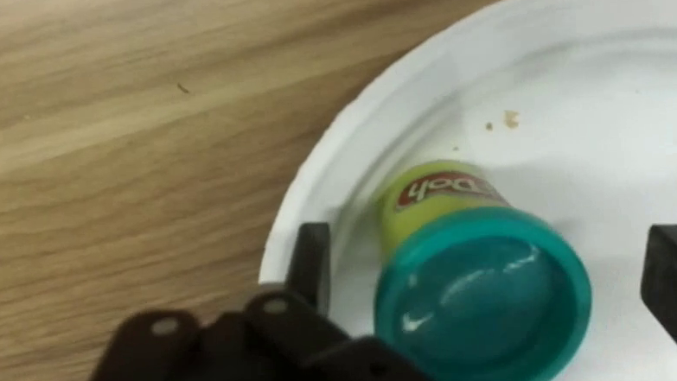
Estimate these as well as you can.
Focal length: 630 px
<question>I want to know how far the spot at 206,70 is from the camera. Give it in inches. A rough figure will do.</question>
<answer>7 inches.</answer>
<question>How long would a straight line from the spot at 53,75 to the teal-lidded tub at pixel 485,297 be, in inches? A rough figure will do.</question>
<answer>5 inches.</answer>
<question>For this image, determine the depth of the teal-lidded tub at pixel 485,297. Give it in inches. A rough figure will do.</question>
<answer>6 inches.</answer>
